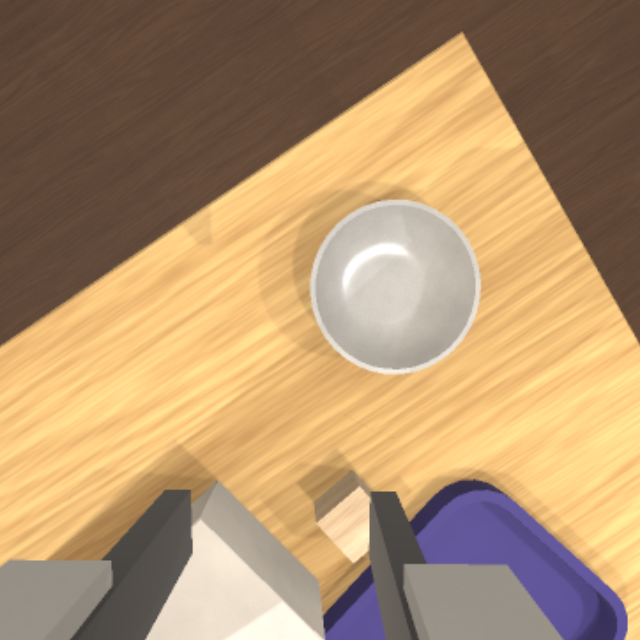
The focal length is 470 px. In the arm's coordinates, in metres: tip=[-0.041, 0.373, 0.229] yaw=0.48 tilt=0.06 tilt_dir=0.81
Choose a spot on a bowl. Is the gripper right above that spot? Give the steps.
Bowl: pixel (395, 287)
Where the gripper would land: (287, 403)
Offset right in the picture: about 0.067 m
Offset up in the picture: about 0.075 m
Picture right, in the arm's axes = (cos(yaw), sin(yaw)) = (cos(0.48), sin(0.48)) = (0.887, 0.462)
Picture up, in the arm's axes = (-sin(yaw), cos(yaw)) = (-0.462, 0.887)
Move = offset right * picture right + offset up * picture up = 0.067 * (0.887, 0.462) + 0.075 * (-0.462, 0.887) = (0.025, 0.097) m
Goal = tip + move = (-0.041, 0.373) + (0.025, 0.097) = (-0.016, 0.470) m
Distance to move = sqrt(0.025^2 + 0.097^2) = 0.100 m
Lined up (within 0.02 m)? 0.100 >= 0.02, so no
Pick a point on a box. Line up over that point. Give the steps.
Box: pixel (216, 639)
Where the gripper would land: (287, 403)
Offset right in the picture: about -0.037 m
Offset up in the picture: about -0.118 m
Picture right, in the arm's axes = (cos(yaw), sin(yaw)) = (cos(0.48), sin(0.48)) = (0.887, 0.462)
Picture up, in the arm's axes = (-sin(yaw), cos(yaw)) = (-0.462, 0.887)
Move = offset right * picture right + offset up * picture up = -0.037 * (0.887, 0.462) + (-0.118) * (-0.462, 0.887) = (0.022, -0.122) m
Goal = tip + move = (-0.041, 0.373) + (0.022, -0.122) = (-0.019, 0.251) m
Distance to move = sqrt(0.022^2 + (-0.122)^2) = 0.124 m
Already lined up (within 0.02 m)? 0.124 >= 0.02, so no
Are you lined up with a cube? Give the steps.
Cube: pixel (345, 515)
Where the gripper would land: (287, 403)
Offset right in the picture: about 0.035 m
Offset up in the picture: about -0.062 m
Picture right, in the arm's axes = (cos(yaw), sin(yaw)) = (cos(0.48), sin(0.48)) = (0.887, 0.462)
Picture up, in the arm's axes = (-sin(yaw), cos(yaw)) = (-0.462, 0.887)
Move = offset right * picture right + offset up * picture up = 0.035 * (0.887, 0.462) + (-0.062) * (-0.462, 0.887) = (0.060, -0.039) m
Goal = tip + move = (-0.041, 0.373) + (0.060, -0.039) = (0.019, 0.334) m
Distance to move = sqrt(0.060^2 + (-0.039)^2) = 0.072 m
Lined up (within 0.02 m)? 0.072 >= 0.02, so no
